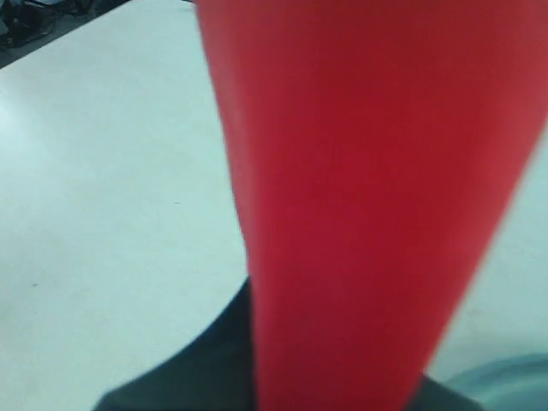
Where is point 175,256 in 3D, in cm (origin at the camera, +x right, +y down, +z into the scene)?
(-8.1, 5.7, 35.4)

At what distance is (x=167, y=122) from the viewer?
491 mm

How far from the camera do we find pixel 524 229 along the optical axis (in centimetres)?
32.6

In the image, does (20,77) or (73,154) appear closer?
(73,154)

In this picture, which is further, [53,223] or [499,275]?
[53,223]

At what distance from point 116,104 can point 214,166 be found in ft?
0.638

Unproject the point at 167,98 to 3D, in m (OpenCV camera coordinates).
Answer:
(-0.131, -0.112, 0.526)

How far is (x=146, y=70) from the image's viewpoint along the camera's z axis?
0.583 m

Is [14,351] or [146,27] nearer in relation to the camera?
[14,351]

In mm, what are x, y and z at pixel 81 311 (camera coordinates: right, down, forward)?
(-148, 95, 330)

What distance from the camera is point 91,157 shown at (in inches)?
18.28

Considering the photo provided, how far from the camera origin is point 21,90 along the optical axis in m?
0.598

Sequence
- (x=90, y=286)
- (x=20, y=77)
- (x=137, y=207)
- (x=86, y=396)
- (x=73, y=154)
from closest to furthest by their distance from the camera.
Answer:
(x=86, y=396), (x=90, y=286), (x=137, y=207), (x=73, y=154), (x=20, y=77)

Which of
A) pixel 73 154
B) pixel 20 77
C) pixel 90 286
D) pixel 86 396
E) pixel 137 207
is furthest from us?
pixel 20 77

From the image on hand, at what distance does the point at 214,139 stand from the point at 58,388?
10.41 inches

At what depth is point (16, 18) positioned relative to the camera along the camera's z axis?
2.376m

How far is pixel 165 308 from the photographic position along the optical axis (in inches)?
12.62

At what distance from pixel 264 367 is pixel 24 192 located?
45.4 centimetres

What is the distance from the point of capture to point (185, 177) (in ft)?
1.378

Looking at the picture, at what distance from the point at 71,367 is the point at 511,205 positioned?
1.160 feet

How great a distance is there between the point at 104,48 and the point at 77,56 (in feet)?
0.134

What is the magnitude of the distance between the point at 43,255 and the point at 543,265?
40.2 centimetres

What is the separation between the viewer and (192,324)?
30.8cm
